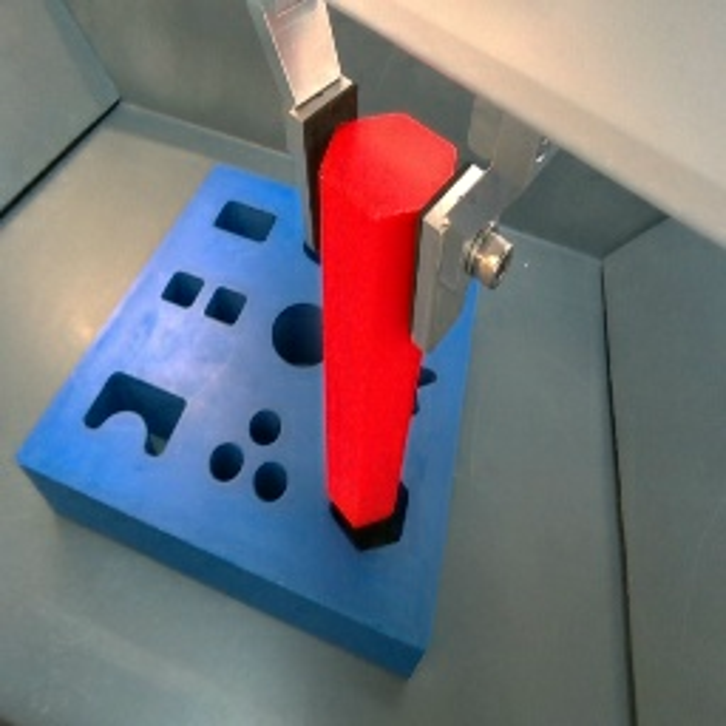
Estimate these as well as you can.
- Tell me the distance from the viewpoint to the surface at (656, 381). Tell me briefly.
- Maybe 32.7 cm.
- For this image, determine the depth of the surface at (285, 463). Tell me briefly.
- Depth: 24.8 cm.
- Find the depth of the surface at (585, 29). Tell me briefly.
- 6.5 cm.
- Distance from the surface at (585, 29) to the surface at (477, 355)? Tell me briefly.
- Estimated: 30.9 cm.
